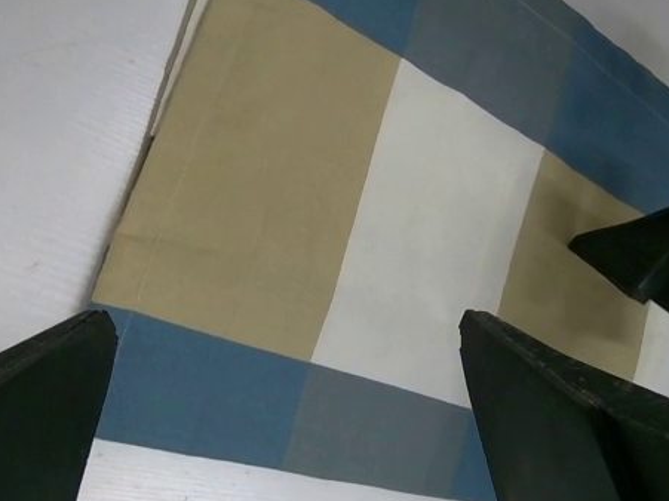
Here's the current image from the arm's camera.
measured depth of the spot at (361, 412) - 36 centimeters
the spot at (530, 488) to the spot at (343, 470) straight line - 27 centimeters
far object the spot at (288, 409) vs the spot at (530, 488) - The spot at (288, 409)
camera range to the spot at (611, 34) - 47 centimeters
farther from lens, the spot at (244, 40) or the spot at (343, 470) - The spot at (343, 470)
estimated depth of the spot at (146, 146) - 29 centimeters
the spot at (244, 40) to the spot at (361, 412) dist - 23 centimeters
